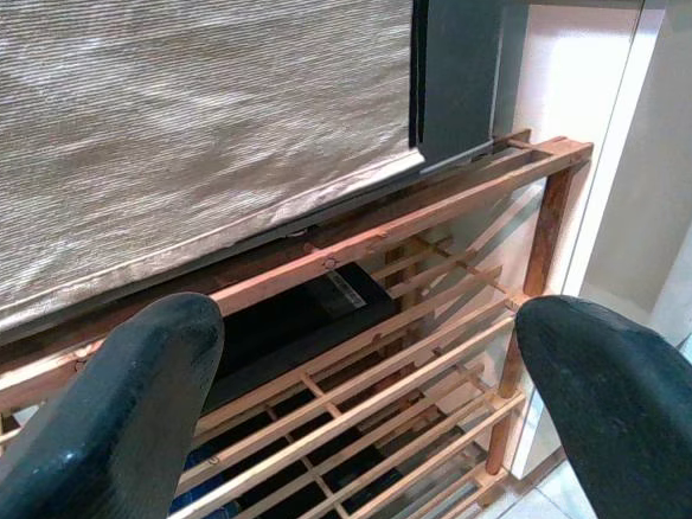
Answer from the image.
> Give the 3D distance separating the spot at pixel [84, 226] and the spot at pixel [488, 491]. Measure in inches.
Around 28.1 inches.
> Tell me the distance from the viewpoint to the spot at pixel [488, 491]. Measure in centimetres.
73.9 centimetres, roughly.
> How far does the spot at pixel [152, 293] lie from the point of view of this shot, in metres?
0.293 metres, roughly.
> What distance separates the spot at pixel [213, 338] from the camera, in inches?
Somewhere near 3.8 inches.
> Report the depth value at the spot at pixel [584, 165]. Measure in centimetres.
The camera is 47.2 centimetres from the spot at pixel [584, 165].
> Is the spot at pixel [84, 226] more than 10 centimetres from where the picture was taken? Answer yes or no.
Yes
